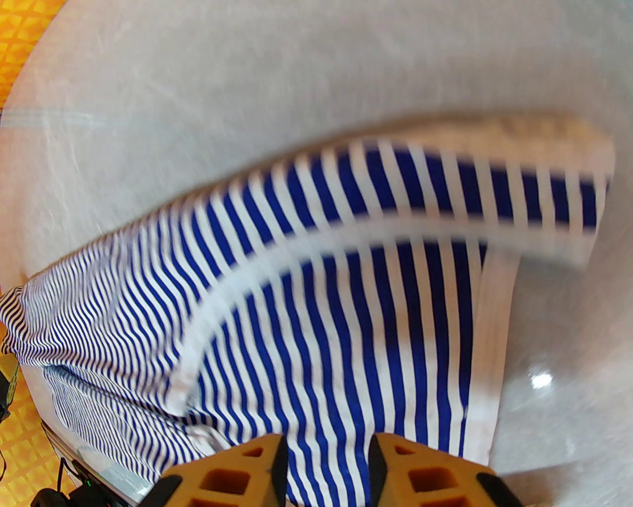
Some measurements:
Find the depth of the striped garment near [306, 296]. (Unit: centimetres)

Approximately 12.6 cm.

Order the surface at [265, 219] and the surface at [484, 229] by distance to the camera: which is closest?

The surface at [484, 229].

Estimate the distance that separates the striped garment near [306, 296] and the grey table near [296, 75]. (Unit: centimetres)

Approximately 8.8 cm.

Tell me the distance from the viewpoint to the surface at [82, 174]. (Unit: centimetres)

Approximately 18.2 cm.

Find the distance between the grey table near [296, 75] and the camera. (Unit: centimetres)

Approximately 11.3 cm.

Next: the surface at [308, 35] or the surface at [258, 481], which is closer to the camera?

The surface at [258, 481].

